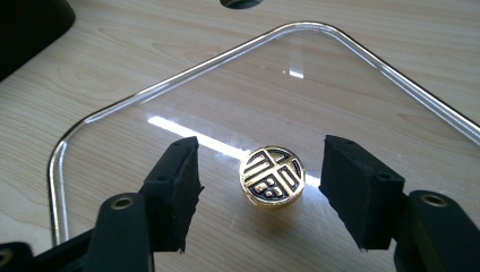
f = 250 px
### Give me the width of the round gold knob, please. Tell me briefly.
32 mm, roughly.

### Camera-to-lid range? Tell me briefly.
196 mm.

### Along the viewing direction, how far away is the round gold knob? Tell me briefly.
The depth is 122 mm.

